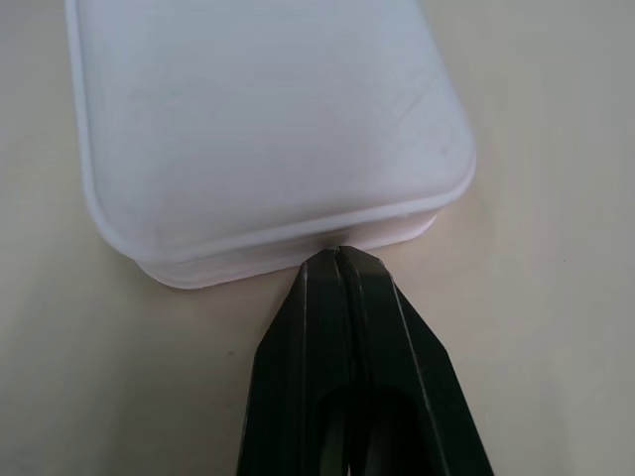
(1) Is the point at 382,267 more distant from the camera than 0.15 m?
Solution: No
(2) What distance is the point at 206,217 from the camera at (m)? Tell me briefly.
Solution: From where the picture was taken, the point at 206,217 is about 0.081 m away.
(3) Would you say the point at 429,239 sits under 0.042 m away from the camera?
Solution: No
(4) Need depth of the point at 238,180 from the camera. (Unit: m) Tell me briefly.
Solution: The depth of the point at 238,180 is 0.084 m.
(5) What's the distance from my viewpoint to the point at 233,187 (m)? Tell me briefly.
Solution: The camera is separated from the point at 233,187 by 0.083 m.
